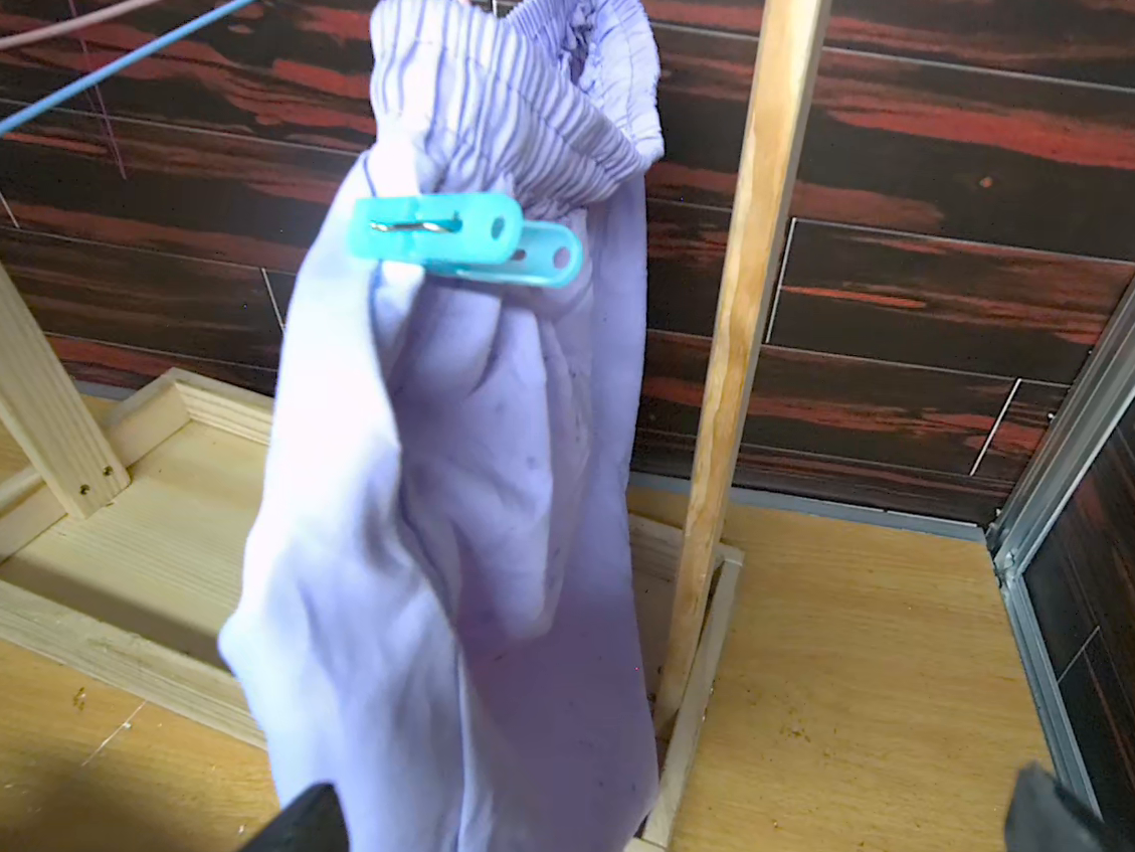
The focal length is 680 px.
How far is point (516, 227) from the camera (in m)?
0.152
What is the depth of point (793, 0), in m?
0.206
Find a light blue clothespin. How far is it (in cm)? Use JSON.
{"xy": [471, 237], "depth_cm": 15.3}
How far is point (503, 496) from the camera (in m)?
0.200
